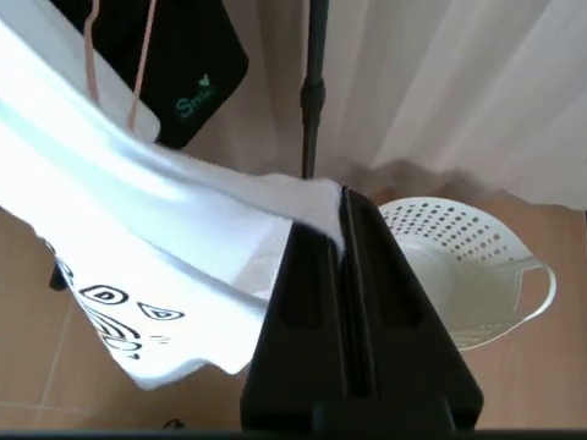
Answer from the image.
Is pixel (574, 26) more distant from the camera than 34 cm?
Yes

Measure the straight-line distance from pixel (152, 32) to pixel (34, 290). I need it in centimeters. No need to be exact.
106 cm

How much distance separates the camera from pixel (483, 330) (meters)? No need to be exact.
1.02 m

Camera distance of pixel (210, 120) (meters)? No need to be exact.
1.05 m

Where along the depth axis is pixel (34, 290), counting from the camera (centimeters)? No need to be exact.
129 cm

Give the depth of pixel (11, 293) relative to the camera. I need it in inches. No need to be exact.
50 in

